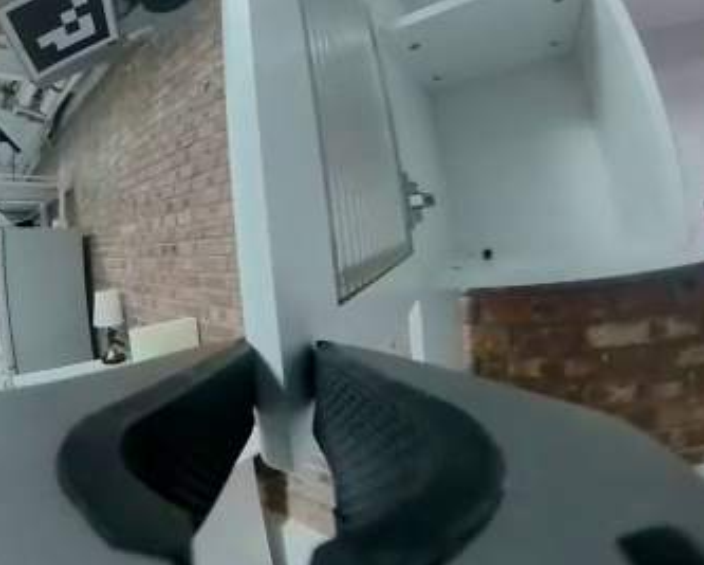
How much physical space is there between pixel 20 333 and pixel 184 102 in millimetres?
1662

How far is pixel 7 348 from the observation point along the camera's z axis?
1.24m

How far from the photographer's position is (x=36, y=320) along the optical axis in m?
1.39

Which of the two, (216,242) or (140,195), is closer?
(216,242)

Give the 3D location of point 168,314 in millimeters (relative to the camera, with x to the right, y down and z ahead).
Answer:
(-760, 167, 1241)

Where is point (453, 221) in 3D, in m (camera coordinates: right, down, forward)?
(0.181, -0.102, 0.561)

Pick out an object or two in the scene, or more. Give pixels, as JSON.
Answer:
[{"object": "door", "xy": [273, 79]}]

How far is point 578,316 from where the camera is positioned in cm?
57.2

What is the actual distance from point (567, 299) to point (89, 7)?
733 millimetres

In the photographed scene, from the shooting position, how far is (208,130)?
3.082ft

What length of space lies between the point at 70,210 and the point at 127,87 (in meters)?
1.30

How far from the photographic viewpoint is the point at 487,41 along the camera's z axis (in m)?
0.36

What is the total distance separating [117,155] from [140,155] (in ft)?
1.04

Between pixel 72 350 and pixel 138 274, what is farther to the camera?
pixel 72 350

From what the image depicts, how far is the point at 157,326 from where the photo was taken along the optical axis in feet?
3.34

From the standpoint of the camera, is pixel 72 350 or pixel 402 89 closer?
pixel 402 89

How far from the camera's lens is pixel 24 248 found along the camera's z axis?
4.219 ft

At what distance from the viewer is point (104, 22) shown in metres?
0.09
